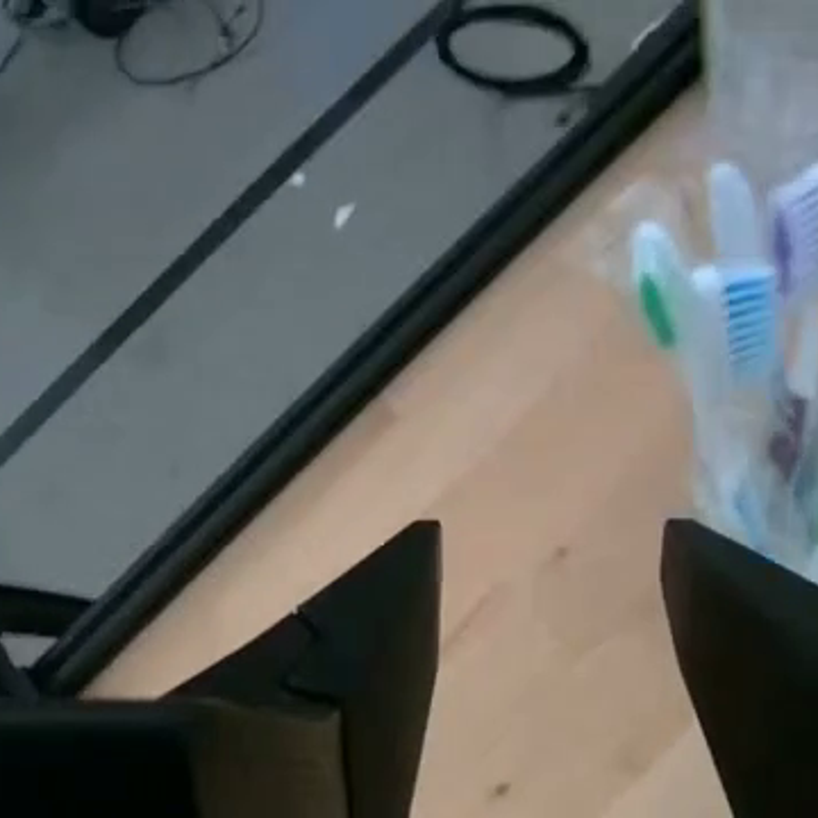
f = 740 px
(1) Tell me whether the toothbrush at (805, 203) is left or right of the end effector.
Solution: Confirmed: right.
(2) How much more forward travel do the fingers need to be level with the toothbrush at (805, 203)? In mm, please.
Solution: 66 millimeters more.
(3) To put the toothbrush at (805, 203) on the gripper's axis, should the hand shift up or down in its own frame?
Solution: It's up.
